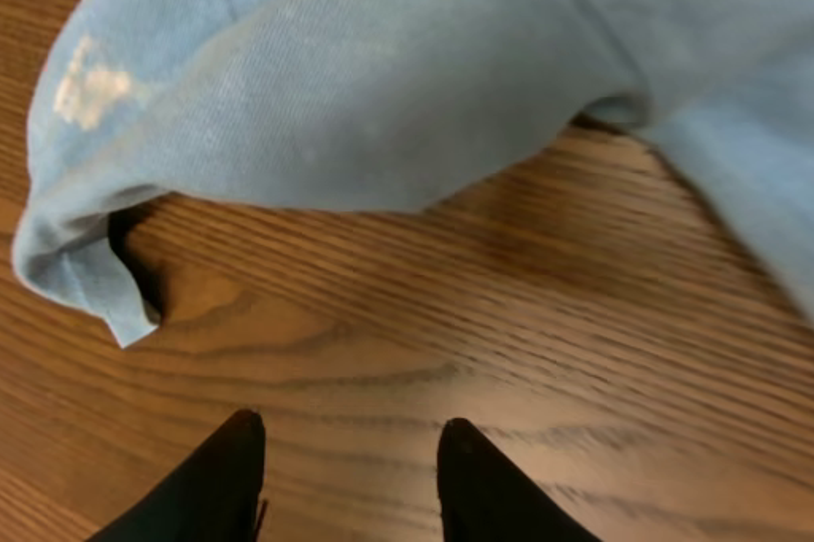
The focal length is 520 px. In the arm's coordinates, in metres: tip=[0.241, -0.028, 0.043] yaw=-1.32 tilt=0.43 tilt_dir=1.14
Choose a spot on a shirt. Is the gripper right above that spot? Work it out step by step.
Shirt: at (369, 80)
Where the gripper would land: (412, 348)
Offset right in the picture ≈ -0.003 m
Offset up in the picture ≈ 0.066 m
Picture right, in the arm's axes = (cos(yaw), sin(yaw)) = (cos(-1.32), sin(-1.32)) = (0.248, -0.969)
Picture up, in the arm's axes = (-sin(yaw), cos(yaw)) = (0.969, 0.248)
Move = offset right × picture right + offset up × picture up = -0.003 × (0.248, -0.969) + 0.066 × (0.969, 0.248) = (0.063, 0.019) m
Goal = tip + move = (0.241, -0.028) + (0.063, 0.019) = (0.304, -0.009) m
Length of the move = √(0.063² + 0.019²) = 0.066 m
Lined up (within 0.02 m)? 0.066 ≥ 0.02, so no
